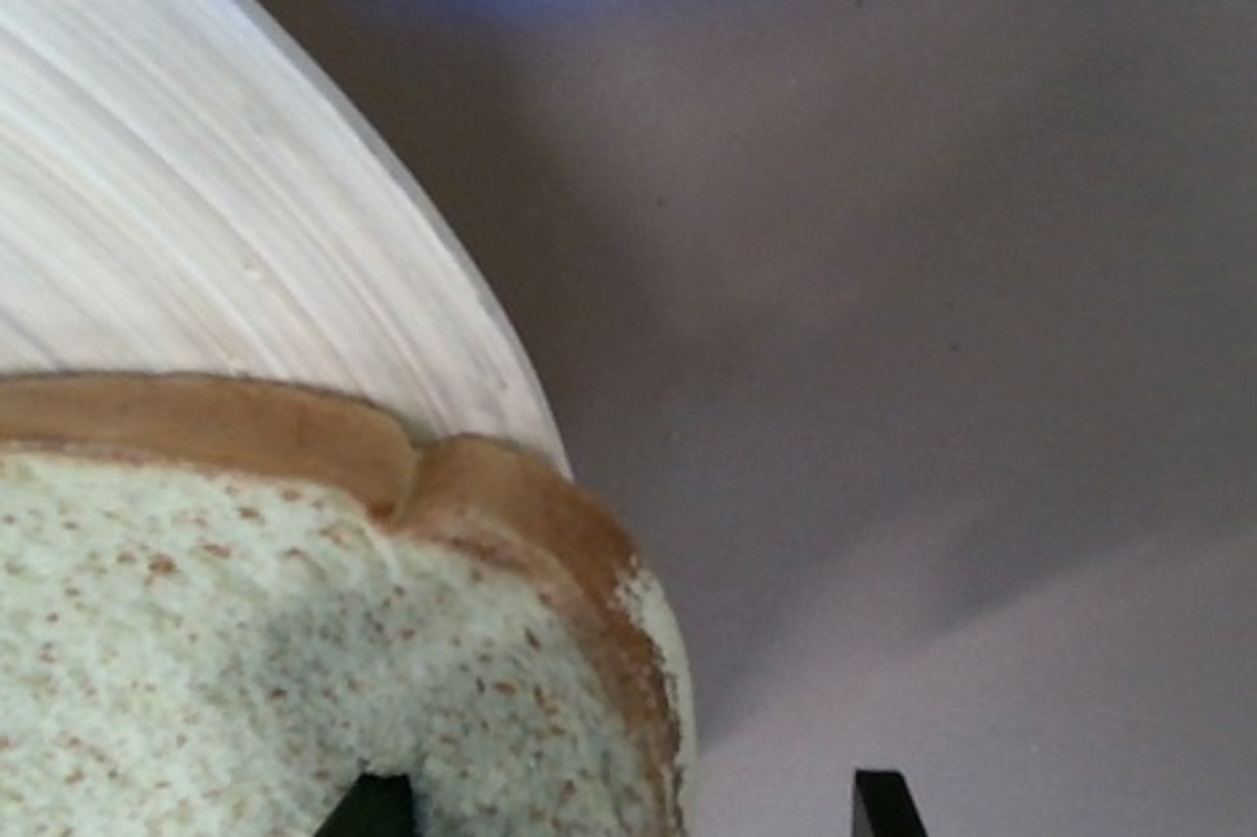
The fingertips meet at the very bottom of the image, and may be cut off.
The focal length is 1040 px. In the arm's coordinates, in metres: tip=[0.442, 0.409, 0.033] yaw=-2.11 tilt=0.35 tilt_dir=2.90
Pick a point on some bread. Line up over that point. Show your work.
Bread: pixel (169, 651)
Spot straight below the gripper: (639, 814)
Gap right in the picture ≈ -0.058 m
Gap up in the picture ≈ 0.043 m
Picture right, in the arm's axes = (cos(yaw), sin(yaw)) = (cos(-2.11), sin(-2.11)) = (-0.513, -0.858)
Picture up, in the arm's axes = (-sin(yaw), cos(yaw)) = (0.858, -0.513)
Move = gap right × picture right + gap up × picture up = -0.058 × (-0.513, -0.858) + 0.043 × (0.858, -0.513) = (0.067, 0.028) m
Target = tip + move = (0.442, 0.409) + (0.067, 0.028) = (0.509, 0.437) m
Length of the move = √(0.067² + 0.028²) = 0.073 m
Already lined up (within 0.02 m)? 0.073 ≥ 0.02, so no
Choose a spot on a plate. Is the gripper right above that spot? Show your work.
Plate: pixel (84, 164)
Spot straight below the gripper: (639, 814)
Gap right in the picture ≈ -0.059 m
Gap up in the picture ≈ 0.102 m
Picture right, in the arm's axes = (cos(yaw), sin(yaw)) = (cos(-2.11), sin(-2.11)) = (-0.513, -0.858)
Picture up, in the arm's axes = (-sin(yaw), cos(yaw)) = (0.858, -0.513)
Move = gap right × picture right + gap up × picture up = -0.059 × (-0.513, -0.858) + 0.102 × (0.858, -0.513) = (0.118, -0.002) m
Target = tip + move = (0.442, 0.409) + (0.118, -0.002) = (0.560, 0.407) m
Length of the move = √(0.118² + (-0.002)²) = 0.118 m
Lined up (within 0.02 m)? 0.118 ≥ 0.02, so no
